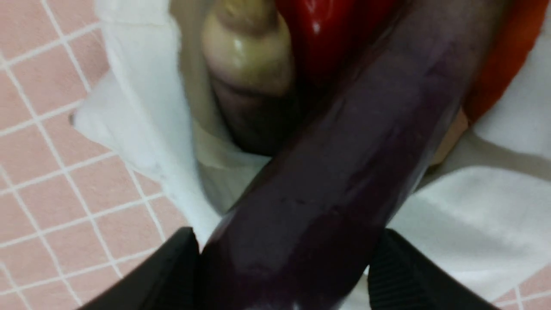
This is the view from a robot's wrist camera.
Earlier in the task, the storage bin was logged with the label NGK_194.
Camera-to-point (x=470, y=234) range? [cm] 15.7 centimetres
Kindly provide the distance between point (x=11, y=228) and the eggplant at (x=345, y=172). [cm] 31.7 centimetres
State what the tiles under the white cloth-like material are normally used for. Covering floors or other surfaces
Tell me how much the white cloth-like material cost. I can't tell from the photo what the white material cost.
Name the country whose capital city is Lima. Peru
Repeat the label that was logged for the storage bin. NGK_194
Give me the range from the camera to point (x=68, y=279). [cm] 32.1 centimetres
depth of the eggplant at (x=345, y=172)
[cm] 10.1 centimetres
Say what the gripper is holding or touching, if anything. The gripper has a long, shiny dark purple object between its fingers.
